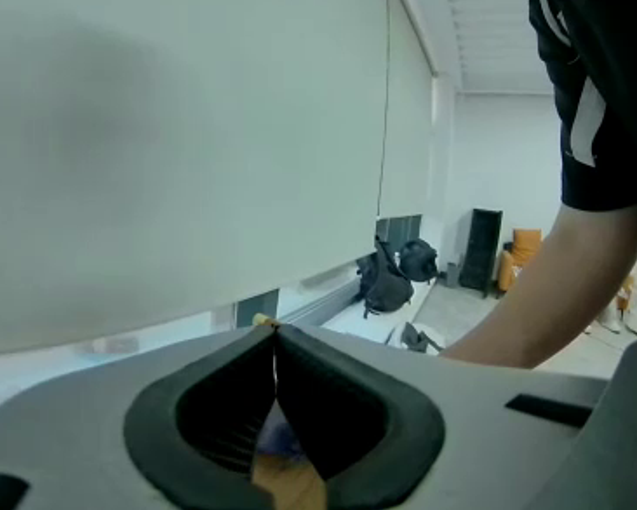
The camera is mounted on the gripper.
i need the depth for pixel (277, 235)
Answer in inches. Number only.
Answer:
28.8
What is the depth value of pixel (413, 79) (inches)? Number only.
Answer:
68.4
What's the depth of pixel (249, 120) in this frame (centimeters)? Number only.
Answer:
54.9
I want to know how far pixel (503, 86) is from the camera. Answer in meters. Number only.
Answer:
2.919
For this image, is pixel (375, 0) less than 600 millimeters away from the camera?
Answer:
No
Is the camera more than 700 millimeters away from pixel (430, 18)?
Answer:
Yes
